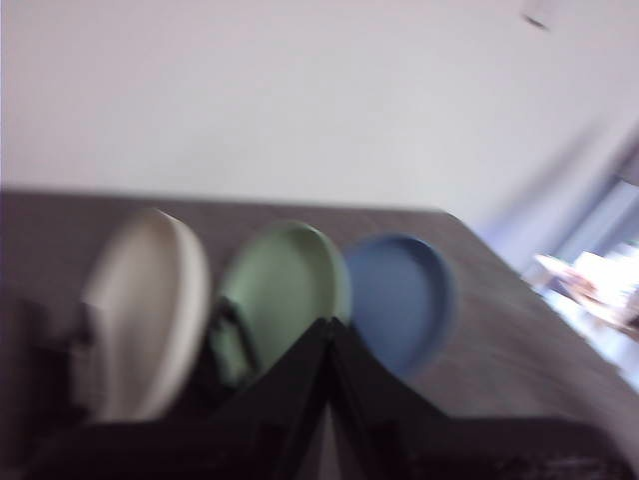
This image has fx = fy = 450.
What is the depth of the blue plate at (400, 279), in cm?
57.3
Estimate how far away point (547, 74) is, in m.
1.041
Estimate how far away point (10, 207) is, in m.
0.620
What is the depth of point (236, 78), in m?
0.711
